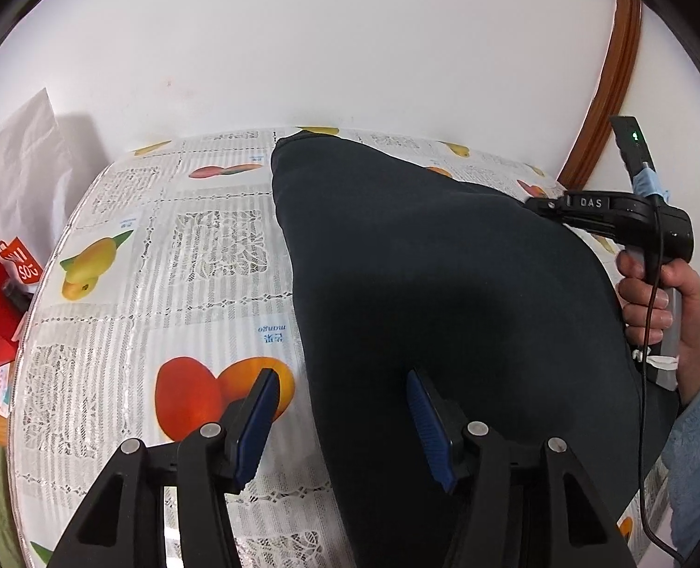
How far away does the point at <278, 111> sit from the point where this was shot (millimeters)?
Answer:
354 millimeters.
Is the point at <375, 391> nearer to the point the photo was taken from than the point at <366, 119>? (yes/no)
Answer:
Yes.
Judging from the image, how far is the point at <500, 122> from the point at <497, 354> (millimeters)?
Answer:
533 millimeters.
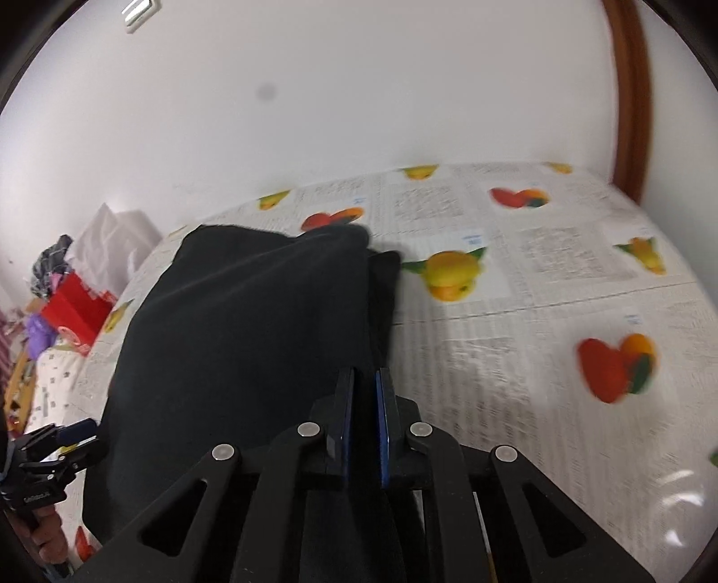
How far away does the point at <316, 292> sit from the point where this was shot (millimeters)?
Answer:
154 millimeters.
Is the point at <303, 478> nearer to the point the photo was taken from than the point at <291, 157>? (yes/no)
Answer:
Yes.
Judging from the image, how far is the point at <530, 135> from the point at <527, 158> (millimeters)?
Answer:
43 millimeters.
